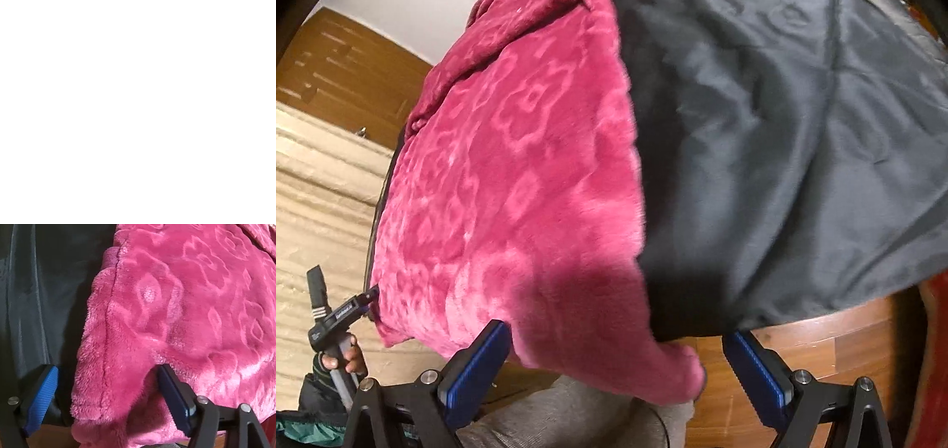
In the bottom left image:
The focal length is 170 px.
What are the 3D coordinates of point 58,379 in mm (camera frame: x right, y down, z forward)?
(-57, 33, 109)

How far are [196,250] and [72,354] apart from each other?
6.57 inches

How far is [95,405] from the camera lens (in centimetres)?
9.1

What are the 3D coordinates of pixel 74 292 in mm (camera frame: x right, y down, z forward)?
(-52, -36, 126)

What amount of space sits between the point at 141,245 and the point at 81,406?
14.3 centimetres

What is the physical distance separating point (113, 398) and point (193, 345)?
0.238 feet

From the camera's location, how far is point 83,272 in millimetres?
132

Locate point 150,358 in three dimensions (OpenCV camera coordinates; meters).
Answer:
(0.008, 0.015, 0.110)

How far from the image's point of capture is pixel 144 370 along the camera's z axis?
0.107 meters

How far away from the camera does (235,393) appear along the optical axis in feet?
0.410

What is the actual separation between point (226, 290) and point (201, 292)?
43 mm

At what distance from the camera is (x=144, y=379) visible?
0.107m

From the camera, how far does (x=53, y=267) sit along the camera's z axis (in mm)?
126

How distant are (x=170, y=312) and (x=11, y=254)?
0.167m

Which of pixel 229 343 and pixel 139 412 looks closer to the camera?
pixel 139 412

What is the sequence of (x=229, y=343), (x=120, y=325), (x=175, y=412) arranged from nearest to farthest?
(x=175, y=412) < (x=120, y=325) < (x=229, y=343)

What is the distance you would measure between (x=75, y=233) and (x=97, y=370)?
0.466 feet

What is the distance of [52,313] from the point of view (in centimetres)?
11.8

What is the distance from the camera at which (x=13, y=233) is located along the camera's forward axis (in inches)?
4.86

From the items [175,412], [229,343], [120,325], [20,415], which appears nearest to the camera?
[20,415]

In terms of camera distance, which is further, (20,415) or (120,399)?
(120,399)

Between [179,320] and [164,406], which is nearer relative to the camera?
[164,406]

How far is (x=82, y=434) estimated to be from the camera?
0.092 metres
